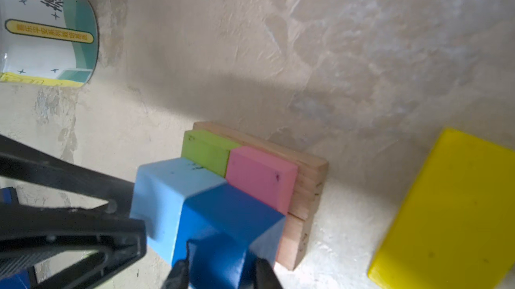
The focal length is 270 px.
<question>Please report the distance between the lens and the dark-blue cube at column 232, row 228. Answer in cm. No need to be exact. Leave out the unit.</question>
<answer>9</answer>
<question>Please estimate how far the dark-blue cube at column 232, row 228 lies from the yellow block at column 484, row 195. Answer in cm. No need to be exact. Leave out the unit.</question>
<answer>8</answer>
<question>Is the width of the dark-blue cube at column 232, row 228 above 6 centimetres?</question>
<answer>No.</answer>
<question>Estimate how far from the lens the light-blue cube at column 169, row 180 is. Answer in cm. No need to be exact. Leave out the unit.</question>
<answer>11</answer>
